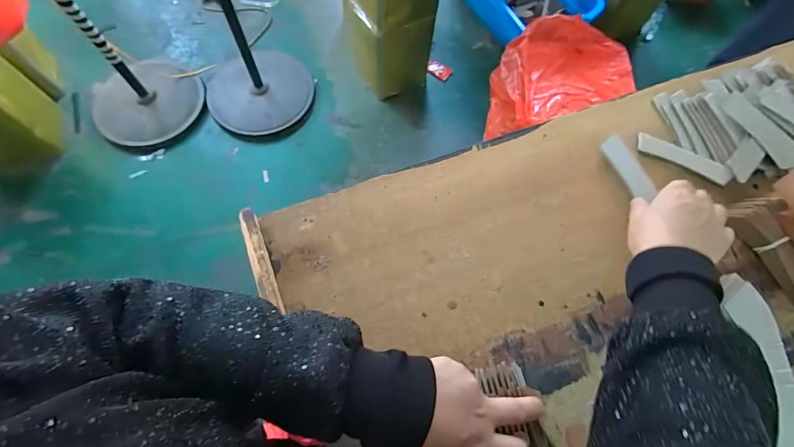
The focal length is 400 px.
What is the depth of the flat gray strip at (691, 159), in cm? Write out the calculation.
Edges: (637, 138), (731, 179)
Real span: about 12.3 cm
Apparent span = sqrt((731 - 637)^2 + (179 - 138)^2) = 103 px
Distance from the camera = focal length * real span / apparent span = 400 * 12.3 / 103 = 47.8 cm
